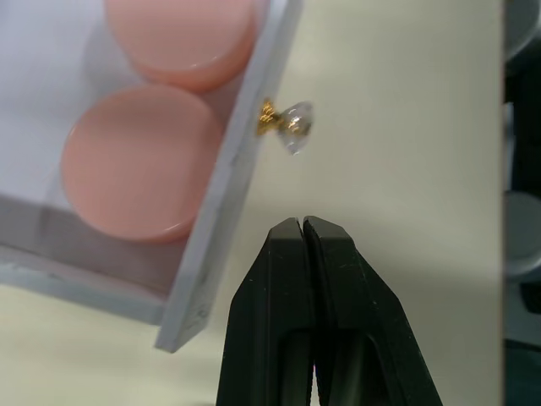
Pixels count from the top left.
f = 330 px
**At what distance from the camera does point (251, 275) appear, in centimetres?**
7.0 centimetres

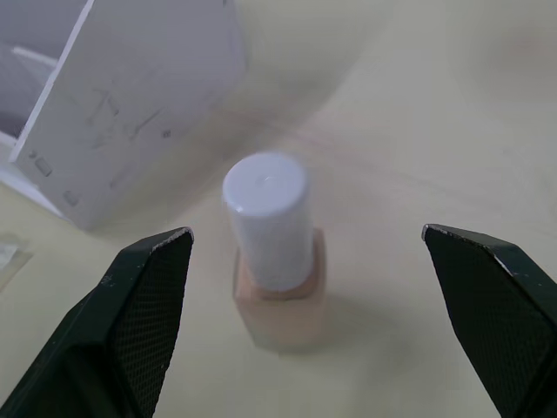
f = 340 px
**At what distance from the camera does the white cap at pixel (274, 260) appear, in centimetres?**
10.6 centimetres

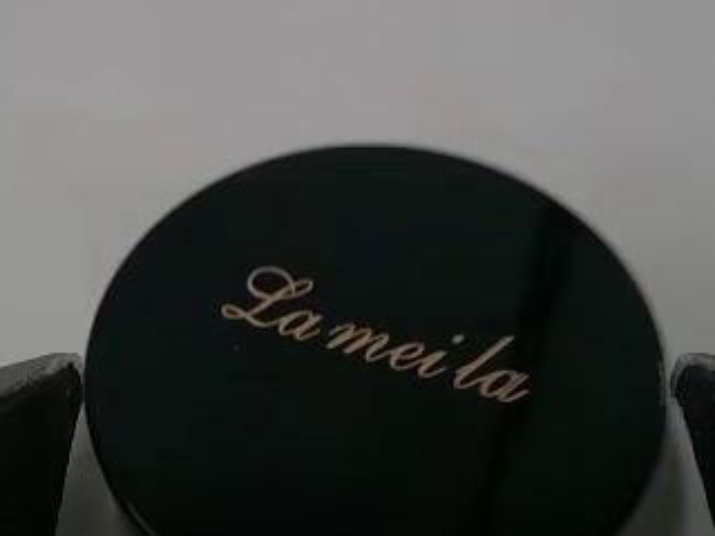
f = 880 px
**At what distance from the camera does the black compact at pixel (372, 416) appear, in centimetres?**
7.7 centimetres

